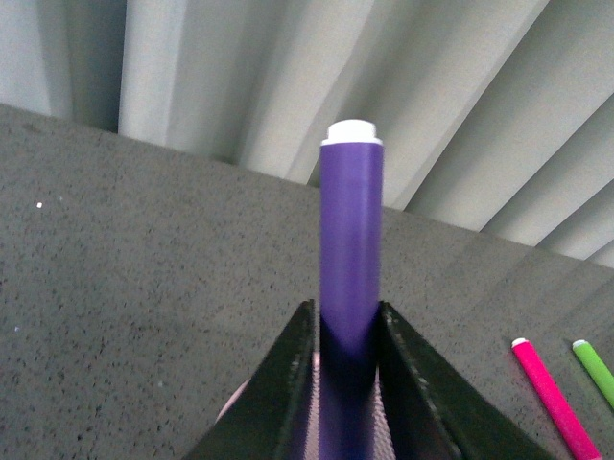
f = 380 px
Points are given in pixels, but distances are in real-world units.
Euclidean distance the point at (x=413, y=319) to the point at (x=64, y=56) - 38 centimeters
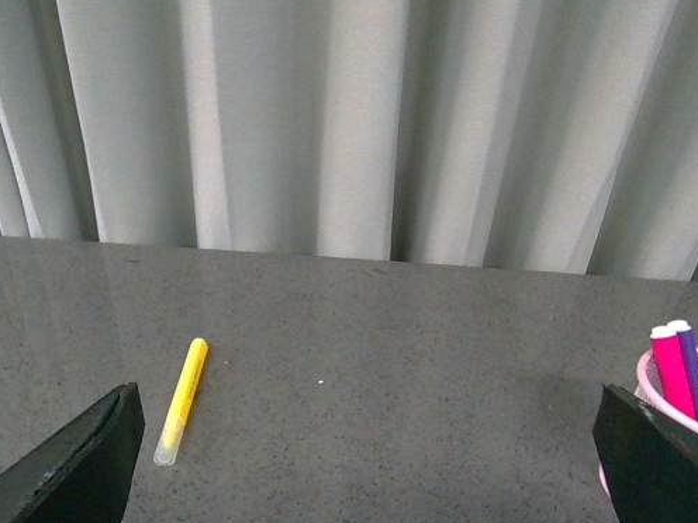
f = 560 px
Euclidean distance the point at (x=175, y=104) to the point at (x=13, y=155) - 19 centimeters
